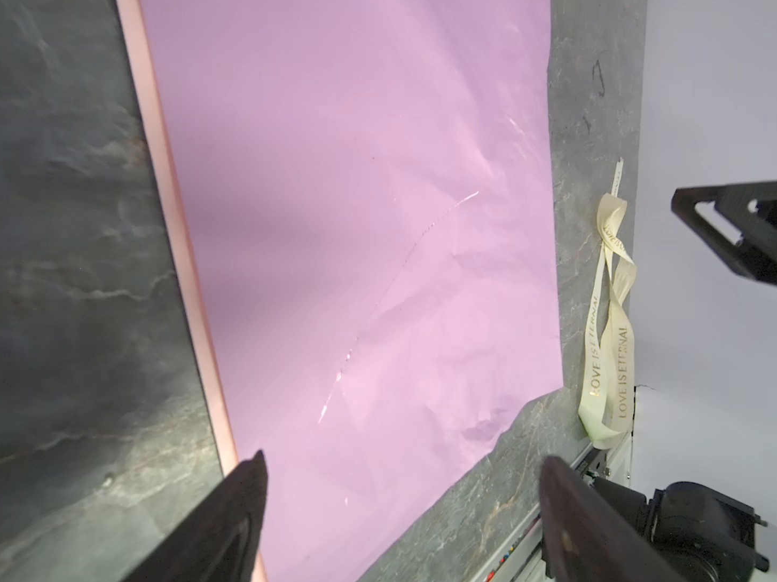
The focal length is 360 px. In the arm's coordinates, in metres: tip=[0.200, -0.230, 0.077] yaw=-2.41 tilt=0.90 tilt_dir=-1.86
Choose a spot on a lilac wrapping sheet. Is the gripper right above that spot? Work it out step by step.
Lilac wrapping sheet: pixel (362, 210)
Spot straight below the gripper: (267, 413)
Error right in the picture ≈ 0.044 m
Error up in the picture ≈ 0.076 m
Picture right, in the arm's axes = (cos(yaw), sin(yaw)) = (cos(-2.41), sin(-2.41)) = (-0.744, -0.668)
Picture up, in the arm's axes = (-sin(yaw), cos(yaw)) = (0.668, -0.744)
Move = error right × picture right + error up × picture up = 0.044 × (-0.744, -0.668) + 0.076 × (0.668, -0.744) = (0.018, -0.086) m
Goal = tip + move = (0.200, -0.230) + (0.018, -0.086) = (0.218, -0.316) m
Length of the move = √(0.018² + (-0.086)²) = 0.088 m
Lined up (within 0.02 m)? 0.088 ≥ 0.02, so no
